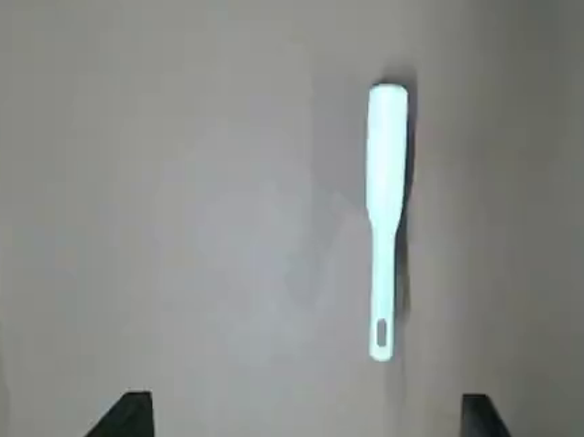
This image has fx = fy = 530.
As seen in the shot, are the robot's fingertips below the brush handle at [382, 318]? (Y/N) Y
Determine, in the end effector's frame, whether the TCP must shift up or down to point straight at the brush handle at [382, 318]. down
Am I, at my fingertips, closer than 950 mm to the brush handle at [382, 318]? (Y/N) Y
